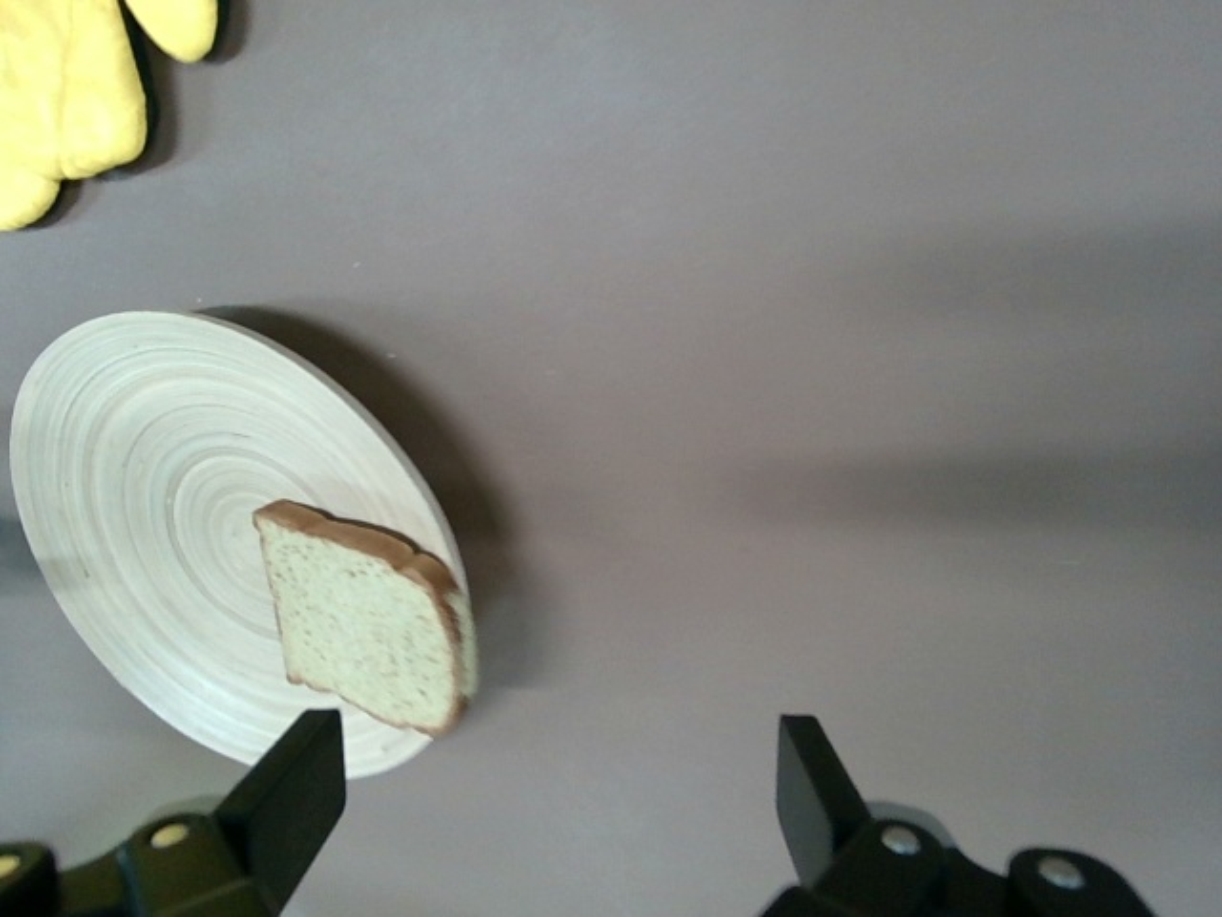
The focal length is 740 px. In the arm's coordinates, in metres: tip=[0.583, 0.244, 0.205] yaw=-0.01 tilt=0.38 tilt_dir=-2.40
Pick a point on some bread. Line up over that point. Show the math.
Bread: pixel (375, 625)
Going straight down, the gripper lands at: (710, 433)
Error right in the picture ≈ -0.165 m
Error up in the picture ≈ -0.105 m
Picture right, in the arm's axes = (cos(yaw), sin(yaw)) = (cos(-0.01), sin(-0.01)) = (1.000, -0.010)
Picture up, in the arm's axes = (-sin(yaw), cos(yaw)) = (0.010, 1.000)
Move = error right × picture right + error up × picture up = -0.165 × (1.000, -0.010) + (-0.105) × (0.010, 1.000) = (-0.166, -0.103) m
New position = tip + move = (0.583, 0.244) + (-0.166, -0.103) = (0.417, 0.141) m
Distance to move = √((-0.166)² + (-0.103)²) = 0.195 m
Lined up to begin with (within 0.02 m)? 0.195 ≥ 0.02, so no
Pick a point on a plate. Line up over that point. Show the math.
Plate: pixel (163, 425)
Going straight down, the gripper lands at: (710, 433)
Error right in the picture ≈ -0.306 m
Error up in the picture ≈ -0.014 m
Picture right, in the arm's axes = (cos(yaw), sin(yaw)) = (cos(-0.01), sin(-0.01)) = (1.000, -0.010)
Picture up, in the arm's axes = (-sin(yaw), cos(yaw)) = (0.010, 1.000)
Move = error right × picture right + error up × picture up = -0.306 × (1.000, -0.010) + (-0.014) × (0.010, 1.000) = (-0.306, -0.011) m
New position = tip + move = (0.583, 0.244) + (-0.306, -0.011) = (0.277, 0.233) m
Distance to move = √((-0.306)² + (-0.011)²) = 0.306 m
Lined up to begin with (within 0.02 m)? 0.306 ≥ 0.02, so no
